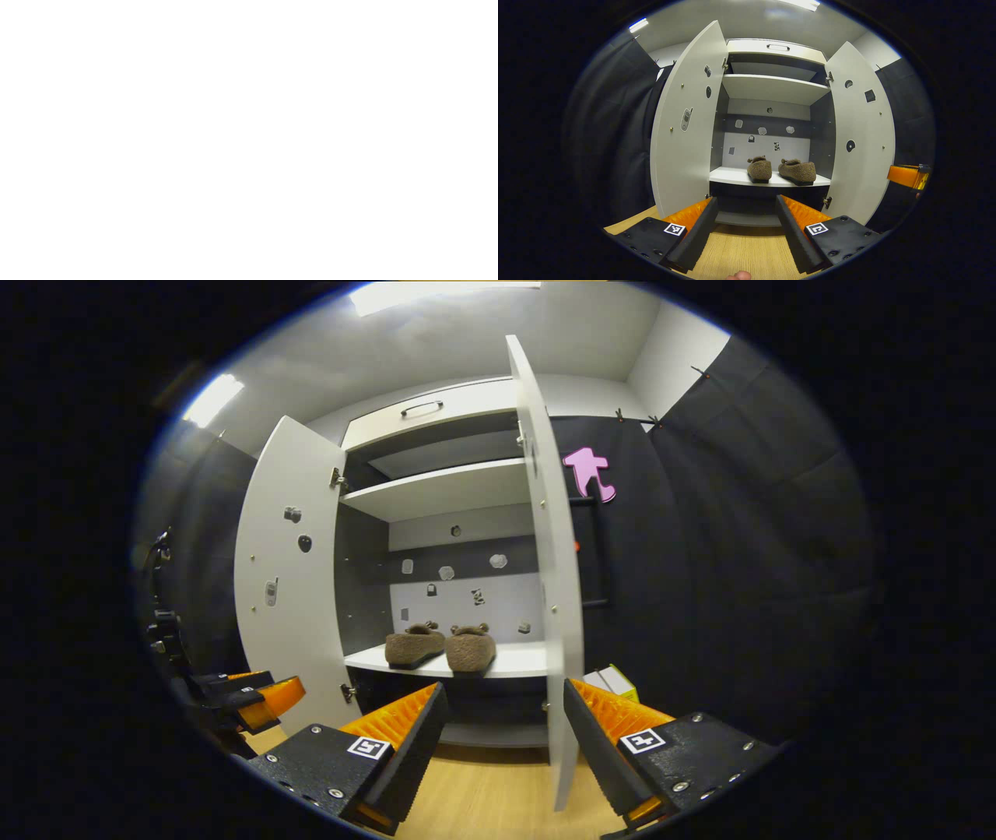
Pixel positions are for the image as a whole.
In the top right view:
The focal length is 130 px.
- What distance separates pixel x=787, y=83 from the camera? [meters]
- It's 0.476 meters away.
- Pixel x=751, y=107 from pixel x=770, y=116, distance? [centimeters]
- The distance is about 12.7 centimeters.
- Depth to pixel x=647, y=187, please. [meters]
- That's 0.747 meters.
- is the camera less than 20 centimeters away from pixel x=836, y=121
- no
